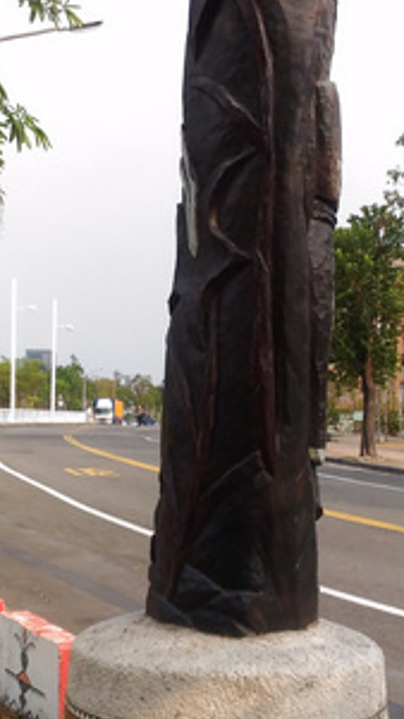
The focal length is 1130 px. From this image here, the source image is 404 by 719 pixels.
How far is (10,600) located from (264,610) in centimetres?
874

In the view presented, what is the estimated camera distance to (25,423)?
75.2 m

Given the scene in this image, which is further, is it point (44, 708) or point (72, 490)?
point (72, 490)

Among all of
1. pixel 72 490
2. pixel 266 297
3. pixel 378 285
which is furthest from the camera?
pixel 378 285

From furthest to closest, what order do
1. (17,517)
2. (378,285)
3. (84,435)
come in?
(84,435)
(378,285)
(17,517)

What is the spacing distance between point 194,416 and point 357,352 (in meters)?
30.5

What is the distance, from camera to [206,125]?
4222 millimetres

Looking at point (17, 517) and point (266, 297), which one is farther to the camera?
point (17, 517)

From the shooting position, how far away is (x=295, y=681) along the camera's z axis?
3.78 metres

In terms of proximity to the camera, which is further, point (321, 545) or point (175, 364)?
point (321, 545)

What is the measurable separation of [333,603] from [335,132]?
851 cm

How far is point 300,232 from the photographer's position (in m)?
4.16

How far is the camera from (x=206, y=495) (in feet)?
13.5

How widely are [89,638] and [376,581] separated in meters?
9.73

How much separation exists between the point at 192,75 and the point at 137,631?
2109 millimetres

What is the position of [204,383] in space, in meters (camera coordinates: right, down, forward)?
(0.01, 0.09, 4.13)

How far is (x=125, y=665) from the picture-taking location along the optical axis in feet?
12.6

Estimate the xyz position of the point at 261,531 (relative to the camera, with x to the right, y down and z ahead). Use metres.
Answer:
(0.22, 0.62, 4.08)

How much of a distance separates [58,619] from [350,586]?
3.65m

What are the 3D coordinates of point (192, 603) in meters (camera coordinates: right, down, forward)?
(-0.03, 0.89, 4.12)

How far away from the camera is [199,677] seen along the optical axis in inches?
148

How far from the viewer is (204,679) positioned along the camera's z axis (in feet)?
12.3

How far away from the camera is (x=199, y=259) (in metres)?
4.23
